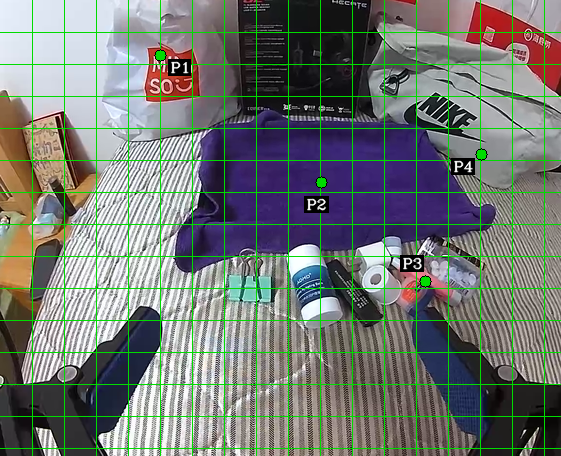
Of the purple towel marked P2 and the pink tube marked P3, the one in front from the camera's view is the pink tube.
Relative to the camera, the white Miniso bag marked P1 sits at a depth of 14.0 inches.
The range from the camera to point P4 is 14.9 inches.
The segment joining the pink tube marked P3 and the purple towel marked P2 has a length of 7.4 inches.
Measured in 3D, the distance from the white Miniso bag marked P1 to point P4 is 20.0 inches.
